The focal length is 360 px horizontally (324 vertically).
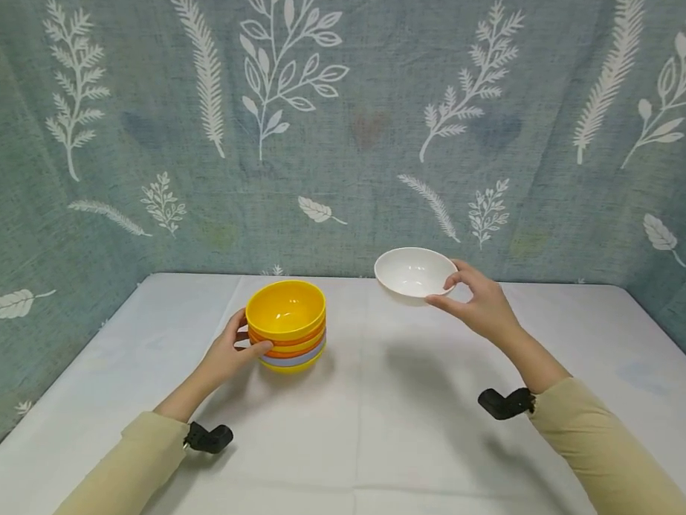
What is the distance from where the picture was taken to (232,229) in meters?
0.740

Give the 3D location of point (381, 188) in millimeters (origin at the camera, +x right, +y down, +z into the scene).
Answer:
(72, -144, 674)

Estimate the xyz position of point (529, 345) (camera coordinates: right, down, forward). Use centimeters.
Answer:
(20.8, 10.9, 40.4)

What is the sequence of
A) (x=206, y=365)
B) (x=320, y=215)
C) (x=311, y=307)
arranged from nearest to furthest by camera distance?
(x=206, y=365) < (x=311, y=307) < (x=320, y=215)

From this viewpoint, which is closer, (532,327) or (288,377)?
(288,377)

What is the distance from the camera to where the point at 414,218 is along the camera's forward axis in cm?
70.8

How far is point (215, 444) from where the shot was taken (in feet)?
1.420

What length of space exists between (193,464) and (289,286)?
0.917ft

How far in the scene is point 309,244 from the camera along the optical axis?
756 millimetres

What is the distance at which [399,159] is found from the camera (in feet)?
2.125

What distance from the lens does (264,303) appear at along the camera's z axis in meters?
0.523

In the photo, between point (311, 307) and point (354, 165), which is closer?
point (311, 307)

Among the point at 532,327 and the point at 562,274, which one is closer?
the point at 532,327

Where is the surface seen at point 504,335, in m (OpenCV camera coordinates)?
(0.185, 0.098, 0.413)

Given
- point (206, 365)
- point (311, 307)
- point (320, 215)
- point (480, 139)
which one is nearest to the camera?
point (206, 365)

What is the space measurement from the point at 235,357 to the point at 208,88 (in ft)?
1.573

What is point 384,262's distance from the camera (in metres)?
0.505

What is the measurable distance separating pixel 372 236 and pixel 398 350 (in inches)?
10.21

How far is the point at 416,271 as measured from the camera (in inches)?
20.40

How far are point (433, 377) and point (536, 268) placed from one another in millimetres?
358

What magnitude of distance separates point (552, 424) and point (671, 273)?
46.3 cm

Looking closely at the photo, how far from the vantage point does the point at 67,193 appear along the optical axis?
1.830ft

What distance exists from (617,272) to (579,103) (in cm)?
37.2
